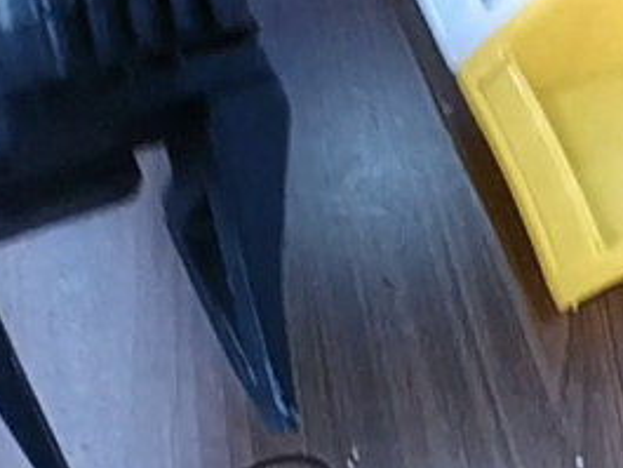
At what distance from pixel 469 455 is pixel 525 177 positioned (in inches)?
4.53

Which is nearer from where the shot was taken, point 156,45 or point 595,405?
point 156,45

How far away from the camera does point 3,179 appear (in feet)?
0.543

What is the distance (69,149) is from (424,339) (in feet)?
0.653

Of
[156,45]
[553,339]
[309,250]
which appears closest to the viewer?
[156,45]

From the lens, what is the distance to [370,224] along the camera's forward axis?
0.350m

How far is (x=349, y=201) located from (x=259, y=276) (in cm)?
18.6

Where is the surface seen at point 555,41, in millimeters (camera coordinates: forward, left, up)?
(334, -107, 85)

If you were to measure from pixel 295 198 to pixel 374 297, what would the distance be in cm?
5.8

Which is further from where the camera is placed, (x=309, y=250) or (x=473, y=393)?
(x=309, y=250)

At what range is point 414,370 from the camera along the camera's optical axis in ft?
1.054

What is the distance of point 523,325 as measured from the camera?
0.326 meters

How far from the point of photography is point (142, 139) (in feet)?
0.579

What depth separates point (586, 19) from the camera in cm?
32.5

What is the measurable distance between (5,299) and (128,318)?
0.060 meters

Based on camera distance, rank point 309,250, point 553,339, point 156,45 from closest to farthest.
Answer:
point 156,45 < point 553,339 < point 309,250

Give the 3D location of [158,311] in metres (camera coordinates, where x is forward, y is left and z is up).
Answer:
(0.338, 0.066, -0.033)

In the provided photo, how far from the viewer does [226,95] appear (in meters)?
0.168

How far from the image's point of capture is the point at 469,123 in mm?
370

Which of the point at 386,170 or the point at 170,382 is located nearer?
the point at 170,382

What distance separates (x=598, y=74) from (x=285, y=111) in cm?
24.8

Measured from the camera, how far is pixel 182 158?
0.191 meters

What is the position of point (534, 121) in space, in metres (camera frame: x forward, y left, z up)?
(0.316, -0.091, 0.046)
